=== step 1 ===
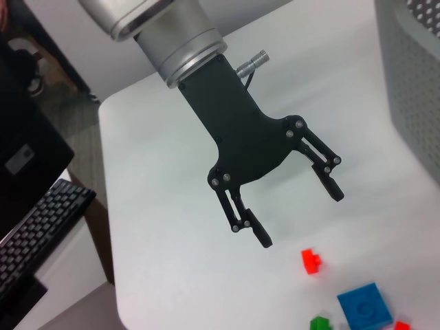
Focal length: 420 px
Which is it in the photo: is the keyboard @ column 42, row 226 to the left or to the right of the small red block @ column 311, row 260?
left

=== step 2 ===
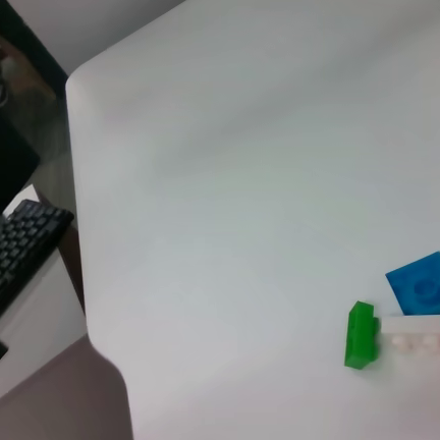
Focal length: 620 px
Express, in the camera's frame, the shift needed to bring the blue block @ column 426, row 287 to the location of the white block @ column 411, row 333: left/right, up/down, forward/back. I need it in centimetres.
left: 1, down: 2 and back: 2

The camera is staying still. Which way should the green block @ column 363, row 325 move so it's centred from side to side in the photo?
left

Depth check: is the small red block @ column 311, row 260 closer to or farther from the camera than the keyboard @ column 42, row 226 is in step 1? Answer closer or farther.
closer

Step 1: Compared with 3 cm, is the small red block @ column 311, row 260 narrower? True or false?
True.

